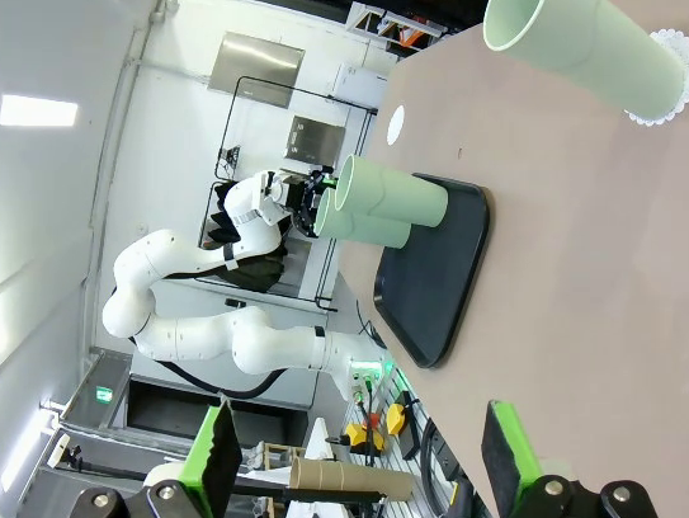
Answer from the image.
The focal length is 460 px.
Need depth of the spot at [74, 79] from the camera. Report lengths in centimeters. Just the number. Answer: 287.4
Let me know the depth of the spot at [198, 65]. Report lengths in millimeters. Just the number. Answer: 4029
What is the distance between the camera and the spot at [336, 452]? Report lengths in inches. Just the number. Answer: 47.5
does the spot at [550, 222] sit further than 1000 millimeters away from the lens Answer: No
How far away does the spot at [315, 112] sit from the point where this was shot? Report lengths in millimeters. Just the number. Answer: 4273
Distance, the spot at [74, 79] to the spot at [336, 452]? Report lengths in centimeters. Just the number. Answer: 324.3
